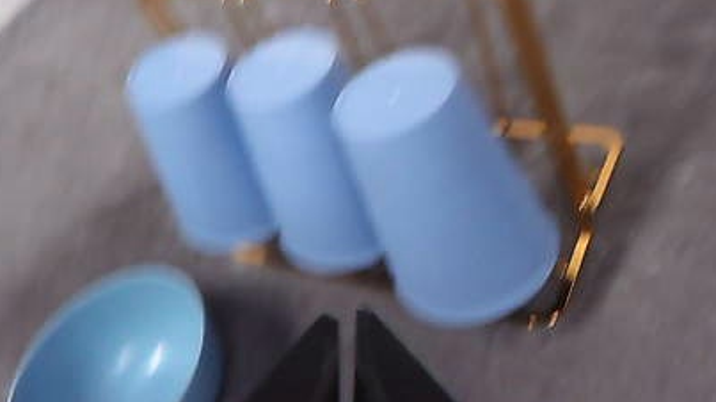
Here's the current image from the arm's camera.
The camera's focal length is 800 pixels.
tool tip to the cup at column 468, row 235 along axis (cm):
20.0
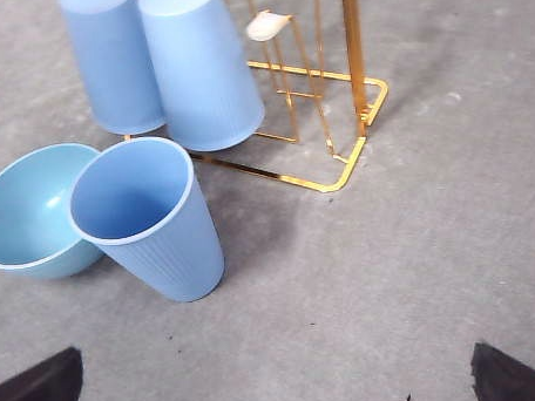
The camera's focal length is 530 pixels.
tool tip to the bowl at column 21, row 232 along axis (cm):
31.6
